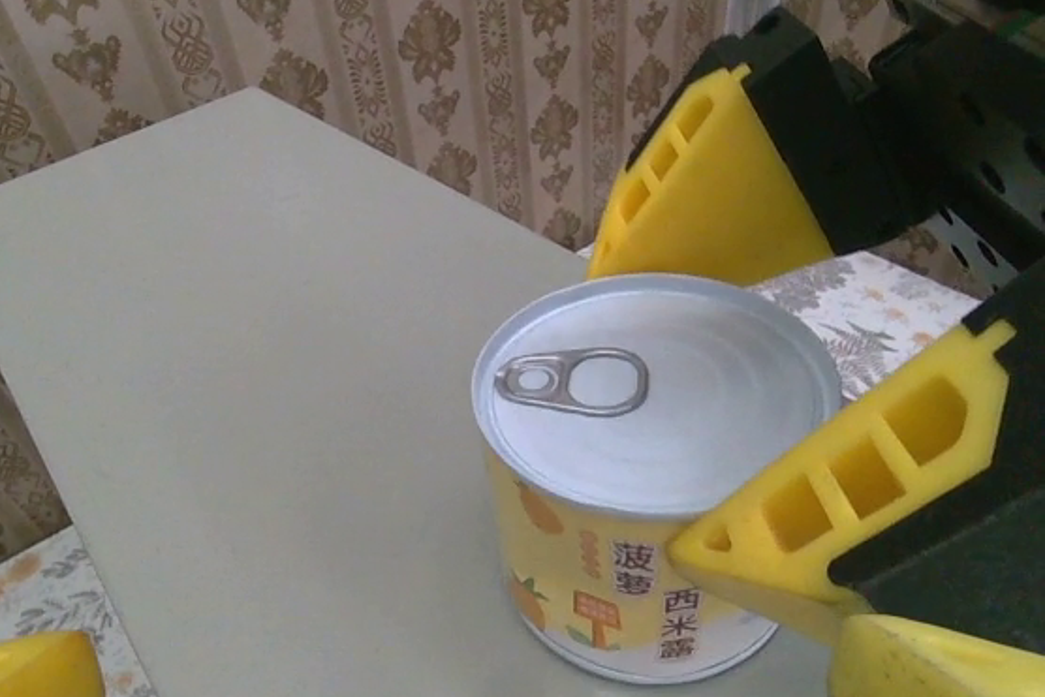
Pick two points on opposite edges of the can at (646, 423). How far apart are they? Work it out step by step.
Real span ≈ 9.6 cm
Endpoints: (576, 664), (689, 277)
Span in pixels = √((689 − 576)² + (664 − 277)²) = 403 px
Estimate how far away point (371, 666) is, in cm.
18.5
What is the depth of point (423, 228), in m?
0.329
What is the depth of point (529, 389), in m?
0.158
